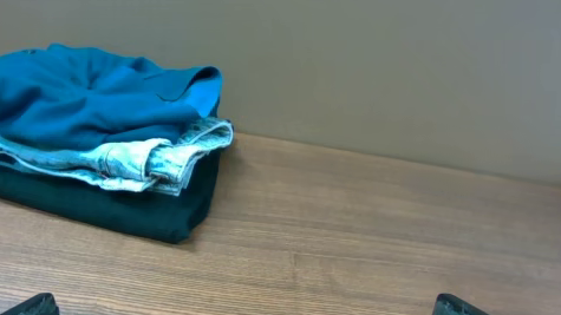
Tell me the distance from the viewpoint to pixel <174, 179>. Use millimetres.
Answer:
363
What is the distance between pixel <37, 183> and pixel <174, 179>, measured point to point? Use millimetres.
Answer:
141
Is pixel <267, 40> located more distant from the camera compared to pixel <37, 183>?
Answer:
yes
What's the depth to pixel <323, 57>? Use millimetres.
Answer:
581
